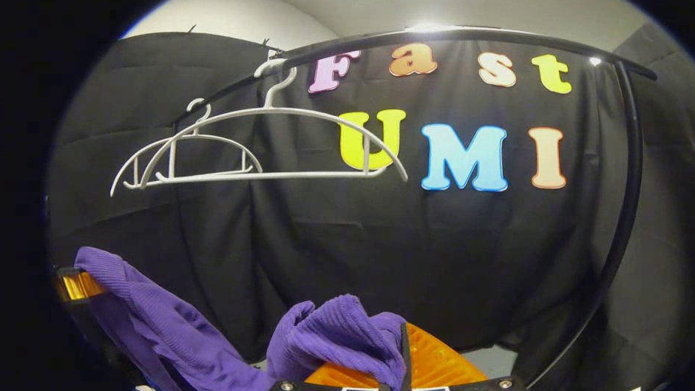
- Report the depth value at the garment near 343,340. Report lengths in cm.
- About 10.6 centimetres from the camera.
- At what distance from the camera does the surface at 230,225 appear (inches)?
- That's 43.8 inches.
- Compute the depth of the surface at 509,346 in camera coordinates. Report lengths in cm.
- 88.5 centimetres or so.
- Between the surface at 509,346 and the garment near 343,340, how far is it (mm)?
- Best guess: 1527 millimetres.
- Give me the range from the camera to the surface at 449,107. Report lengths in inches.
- Approximately 36.5 inches.
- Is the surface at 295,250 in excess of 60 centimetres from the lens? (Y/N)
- Y
